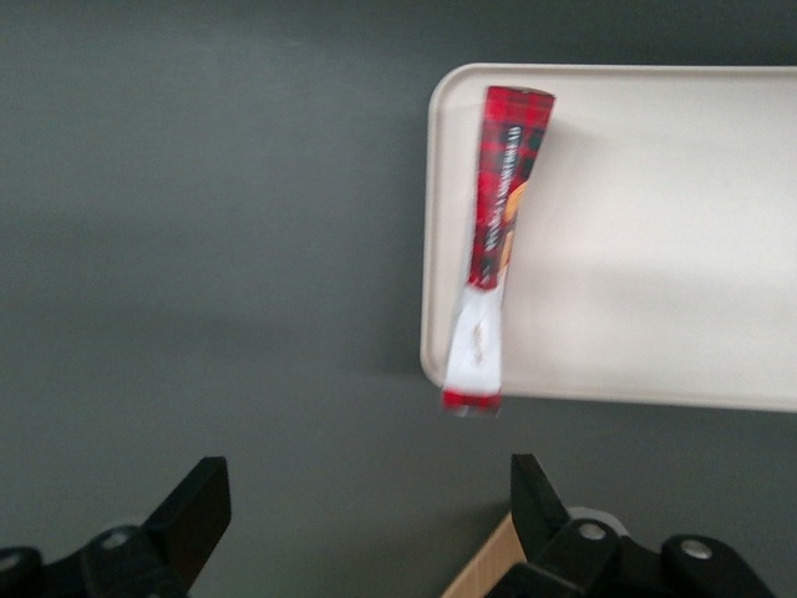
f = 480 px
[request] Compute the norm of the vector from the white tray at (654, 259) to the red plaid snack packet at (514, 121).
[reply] ~18.6 centimetres
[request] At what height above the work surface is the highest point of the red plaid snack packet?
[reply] ~10.5 centimetres
